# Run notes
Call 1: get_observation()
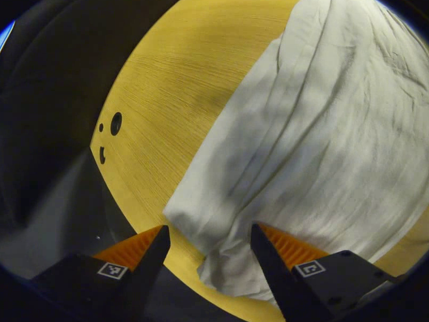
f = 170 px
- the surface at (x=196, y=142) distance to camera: 0.20 m
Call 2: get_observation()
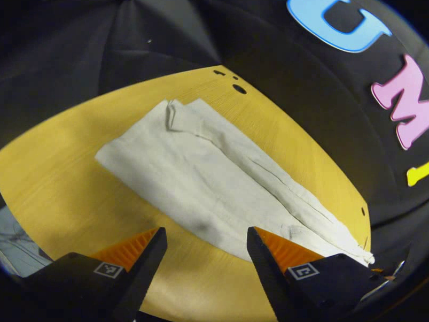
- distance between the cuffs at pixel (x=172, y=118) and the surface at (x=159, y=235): 0.20 m
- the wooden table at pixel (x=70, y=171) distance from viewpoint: 0.14 m
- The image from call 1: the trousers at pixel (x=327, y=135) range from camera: 0.12 m
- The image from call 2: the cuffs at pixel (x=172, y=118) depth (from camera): 0.26 m
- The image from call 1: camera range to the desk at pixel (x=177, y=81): 0.22 m
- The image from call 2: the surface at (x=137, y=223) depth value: 0.15 m
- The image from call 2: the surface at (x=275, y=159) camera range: 0.35 m
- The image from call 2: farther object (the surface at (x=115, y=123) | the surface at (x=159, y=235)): The surface at (x=115, y=123)
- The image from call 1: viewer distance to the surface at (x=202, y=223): 0.18 m
